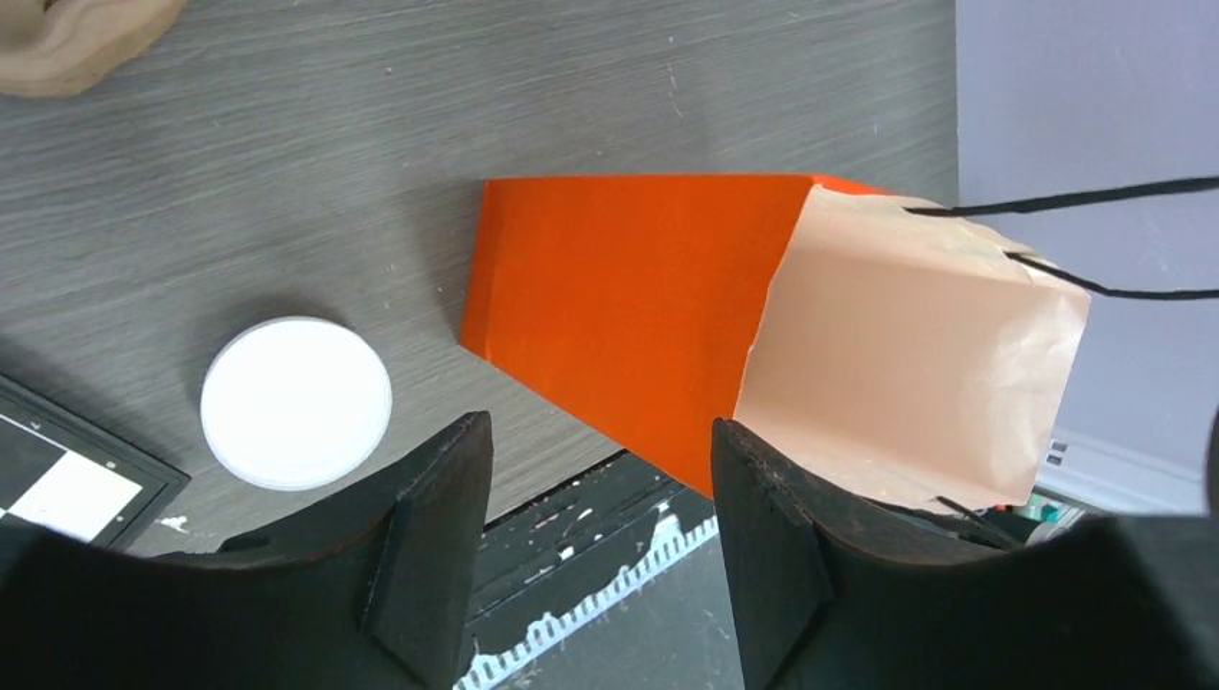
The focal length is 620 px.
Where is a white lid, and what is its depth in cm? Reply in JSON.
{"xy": [298, 398], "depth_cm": 33.0}
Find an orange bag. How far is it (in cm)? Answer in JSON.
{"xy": [628, 265], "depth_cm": 25.7}
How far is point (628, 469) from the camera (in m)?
0.513
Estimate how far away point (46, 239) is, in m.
0.292
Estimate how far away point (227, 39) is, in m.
0.313
